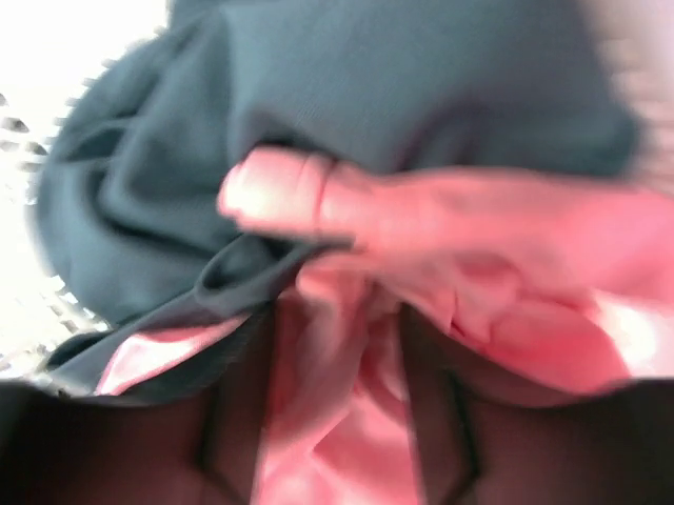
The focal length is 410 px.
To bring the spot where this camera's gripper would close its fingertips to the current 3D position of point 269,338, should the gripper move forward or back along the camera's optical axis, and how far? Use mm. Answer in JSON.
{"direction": "back", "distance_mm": 22}

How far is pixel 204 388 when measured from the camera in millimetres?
74

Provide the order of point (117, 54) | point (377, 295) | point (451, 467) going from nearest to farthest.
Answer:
point (451, 467)
point (377, 295)
point (117, 54)

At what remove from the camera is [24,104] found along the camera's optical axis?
8.94 inches

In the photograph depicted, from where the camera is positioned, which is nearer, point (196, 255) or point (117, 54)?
point (196, 255)

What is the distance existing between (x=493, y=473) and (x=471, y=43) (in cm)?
11.0

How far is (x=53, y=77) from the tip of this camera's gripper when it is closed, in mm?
206

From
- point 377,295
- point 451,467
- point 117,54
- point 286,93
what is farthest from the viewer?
point 117,54

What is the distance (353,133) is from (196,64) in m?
0.06

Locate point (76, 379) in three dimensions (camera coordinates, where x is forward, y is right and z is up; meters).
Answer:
(0.162, -0.105, -0.049)

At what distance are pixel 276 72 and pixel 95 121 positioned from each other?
0.260ft

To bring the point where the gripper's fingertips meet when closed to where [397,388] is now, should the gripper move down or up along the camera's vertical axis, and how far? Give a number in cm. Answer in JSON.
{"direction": "down", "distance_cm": 2.7}

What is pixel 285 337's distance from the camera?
140mm

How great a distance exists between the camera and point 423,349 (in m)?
0.10

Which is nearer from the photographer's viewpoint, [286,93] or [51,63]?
[286,93]

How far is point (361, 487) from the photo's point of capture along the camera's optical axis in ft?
0.48

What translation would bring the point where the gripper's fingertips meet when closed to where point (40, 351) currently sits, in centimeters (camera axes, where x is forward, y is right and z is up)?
(13.6, -20.8, -4.7)

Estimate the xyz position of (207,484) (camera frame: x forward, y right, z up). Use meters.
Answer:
(0.073, -0.024, -0.041)

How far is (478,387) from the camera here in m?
0.07

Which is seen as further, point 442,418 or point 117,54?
point 117,54

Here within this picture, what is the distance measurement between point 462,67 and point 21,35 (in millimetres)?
233

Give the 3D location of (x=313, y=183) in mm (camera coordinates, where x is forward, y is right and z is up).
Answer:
(116, -8, 21)

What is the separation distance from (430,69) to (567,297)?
8.2 centimetres

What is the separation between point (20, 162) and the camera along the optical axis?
23.9 centimetres

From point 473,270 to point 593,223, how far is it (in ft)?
0.12

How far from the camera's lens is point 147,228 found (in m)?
0.14

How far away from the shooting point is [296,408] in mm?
136
